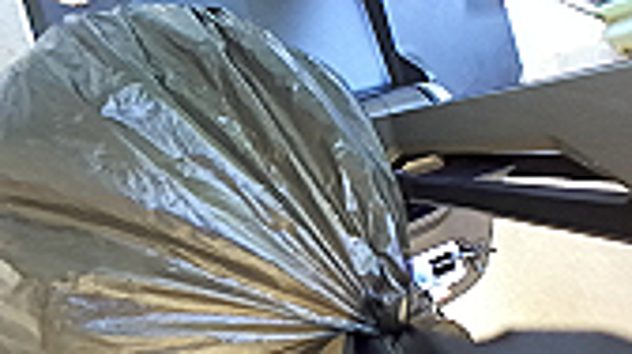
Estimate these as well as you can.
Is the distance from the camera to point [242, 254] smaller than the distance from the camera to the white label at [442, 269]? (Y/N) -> Y
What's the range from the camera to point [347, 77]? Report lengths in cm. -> About 50.5 centimetres from the camera.
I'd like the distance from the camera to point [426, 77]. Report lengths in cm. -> Roughly 47.2 centimetres.
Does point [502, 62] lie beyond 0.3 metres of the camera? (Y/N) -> Y
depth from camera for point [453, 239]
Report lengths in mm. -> That's 515 millimetres.
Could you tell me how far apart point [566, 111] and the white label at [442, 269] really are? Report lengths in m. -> Close to 0.407 metres.
